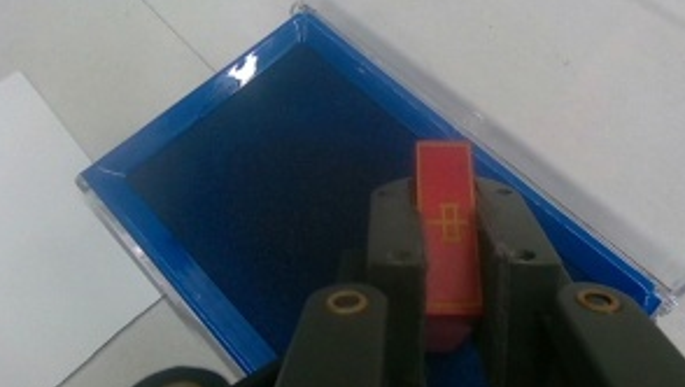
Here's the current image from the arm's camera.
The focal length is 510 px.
> Does the camera see the point at (50, 343) from a shorter distance than the red block near (446, 227)?
No
> Distance from camera to the point at (432, 85): does it exceed 310mm?
No
> Distance of the point at (201, 215) from camera < 60mm?
No
> How far is the point at (683, 45) from where the picture was taken?
160mm
> Verify: the point at (3, 199) has smaller depth from the camera than the point at (492, 262).
No
> In this photo, does the point at (299, 50) lie less than 100mm from the point the shot was taken from?
No
> Distance from the point at (3, 199) to the red block near (446, 227)?
144mm
> Could you tell me how far apart the point at (299, 50) and the point at (432, 85) really are?
44mm
